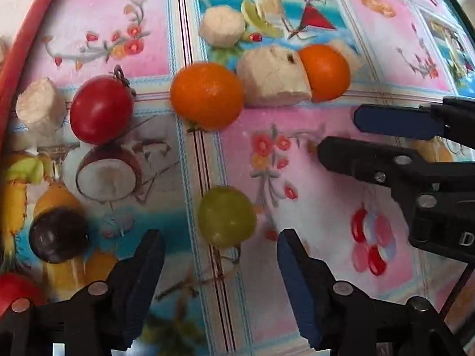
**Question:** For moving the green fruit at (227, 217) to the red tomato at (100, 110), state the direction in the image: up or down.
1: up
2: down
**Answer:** 1

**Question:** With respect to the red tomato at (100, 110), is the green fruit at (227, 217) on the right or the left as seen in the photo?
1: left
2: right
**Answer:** 2

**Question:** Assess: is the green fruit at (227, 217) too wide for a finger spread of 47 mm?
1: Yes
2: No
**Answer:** 2

